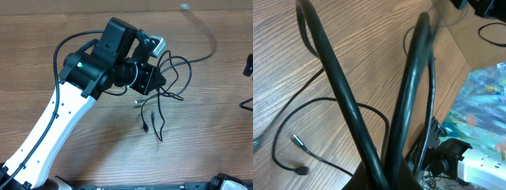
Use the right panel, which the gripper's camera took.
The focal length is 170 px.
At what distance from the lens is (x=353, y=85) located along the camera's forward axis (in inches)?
18.04

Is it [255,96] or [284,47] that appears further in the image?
[284,47]

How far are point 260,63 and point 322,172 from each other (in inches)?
10.28

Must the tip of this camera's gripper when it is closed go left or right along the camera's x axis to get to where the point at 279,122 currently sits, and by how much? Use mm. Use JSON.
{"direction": "left", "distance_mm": 206}

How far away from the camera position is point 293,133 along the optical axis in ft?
1.191

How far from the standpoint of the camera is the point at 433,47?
0.681 metres

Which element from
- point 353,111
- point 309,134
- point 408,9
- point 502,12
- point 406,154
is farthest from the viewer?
point 408,9

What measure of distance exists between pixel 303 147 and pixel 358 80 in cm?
20.7

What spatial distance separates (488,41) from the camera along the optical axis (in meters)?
0.698

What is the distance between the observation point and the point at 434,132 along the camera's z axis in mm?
558

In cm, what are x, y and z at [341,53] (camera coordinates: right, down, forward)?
(-10.0, -11.0, 45.6)

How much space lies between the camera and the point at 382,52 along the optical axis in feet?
1.747

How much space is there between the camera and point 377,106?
485 millimetres

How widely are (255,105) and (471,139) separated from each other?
1.230 meters

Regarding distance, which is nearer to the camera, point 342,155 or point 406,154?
point 342,155

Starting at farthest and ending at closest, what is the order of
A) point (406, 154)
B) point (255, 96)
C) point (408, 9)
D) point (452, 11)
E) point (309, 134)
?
point (452, 11) > point (408, 9) > point (406, 154) > point (309, 134) > point (255, 96)

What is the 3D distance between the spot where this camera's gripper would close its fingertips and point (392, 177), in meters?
0.027

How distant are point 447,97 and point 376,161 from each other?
0.659 meters

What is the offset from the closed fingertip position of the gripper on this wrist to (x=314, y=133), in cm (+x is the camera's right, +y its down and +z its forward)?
(-14.6, 5.2, 28.9)

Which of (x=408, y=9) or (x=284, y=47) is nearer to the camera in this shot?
(x=284, y=47)

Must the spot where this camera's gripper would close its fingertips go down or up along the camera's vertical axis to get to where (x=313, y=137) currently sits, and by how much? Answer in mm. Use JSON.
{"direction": "down", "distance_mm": 61}

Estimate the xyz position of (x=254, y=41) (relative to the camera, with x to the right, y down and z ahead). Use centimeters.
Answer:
(-25.3, -10.8, 35.6)

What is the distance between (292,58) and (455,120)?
106.3cm

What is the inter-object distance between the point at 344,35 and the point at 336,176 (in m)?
0.357

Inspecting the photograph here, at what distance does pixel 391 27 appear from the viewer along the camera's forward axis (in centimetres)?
57.4

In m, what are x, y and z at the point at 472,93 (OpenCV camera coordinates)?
(0.516, -0.007, 0.923)

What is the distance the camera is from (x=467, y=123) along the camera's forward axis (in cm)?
108.8
